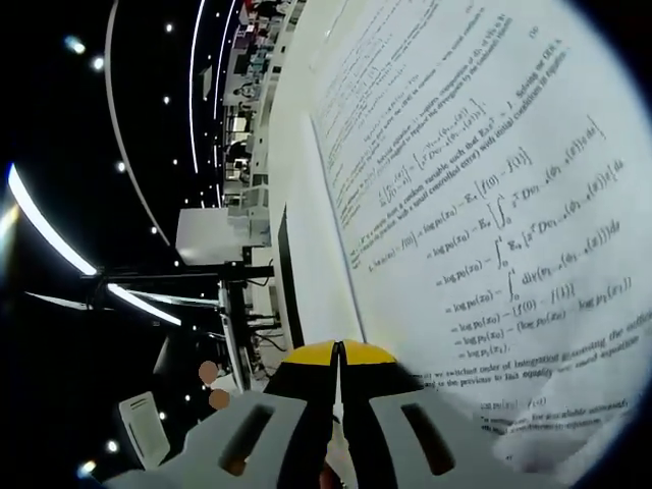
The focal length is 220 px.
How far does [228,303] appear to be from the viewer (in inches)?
15.56

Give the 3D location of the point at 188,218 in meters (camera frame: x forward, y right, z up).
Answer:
(3.895, -3.173, 0.673)

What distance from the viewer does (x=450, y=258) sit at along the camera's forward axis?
0.067m

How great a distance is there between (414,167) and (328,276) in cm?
12.0

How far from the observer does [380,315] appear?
10.5cm

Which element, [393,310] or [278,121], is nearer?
[393,310]

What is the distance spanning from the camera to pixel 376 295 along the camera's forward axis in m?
0.108

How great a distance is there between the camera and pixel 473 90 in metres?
0.046

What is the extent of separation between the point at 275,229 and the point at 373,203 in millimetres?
458

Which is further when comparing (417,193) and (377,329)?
(377,329)

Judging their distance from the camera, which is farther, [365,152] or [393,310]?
[365,152]

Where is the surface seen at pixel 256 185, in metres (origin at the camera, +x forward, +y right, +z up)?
(2.806, -1.101, 0.895)

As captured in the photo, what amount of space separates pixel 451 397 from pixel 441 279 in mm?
47

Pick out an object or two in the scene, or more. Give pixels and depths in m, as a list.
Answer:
- printed page (479,204): 0.054 m

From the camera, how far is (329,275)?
178 millimetres

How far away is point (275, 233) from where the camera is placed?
1.764 ft

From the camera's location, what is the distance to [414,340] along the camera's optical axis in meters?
0.081

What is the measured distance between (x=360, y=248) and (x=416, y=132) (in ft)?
0.236
